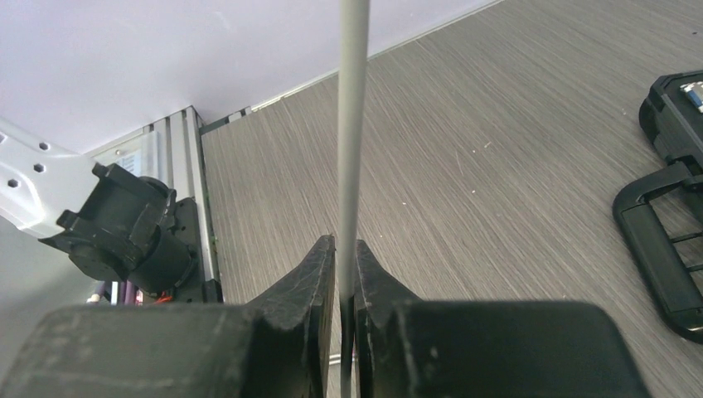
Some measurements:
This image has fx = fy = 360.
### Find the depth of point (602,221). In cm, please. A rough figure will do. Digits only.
32

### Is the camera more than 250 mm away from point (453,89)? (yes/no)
Yes.

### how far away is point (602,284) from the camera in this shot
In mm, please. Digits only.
294

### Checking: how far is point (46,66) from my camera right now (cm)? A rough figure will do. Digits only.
49

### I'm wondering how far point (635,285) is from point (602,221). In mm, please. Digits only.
61

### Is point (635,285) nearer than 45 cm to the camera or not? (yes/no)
Yes.

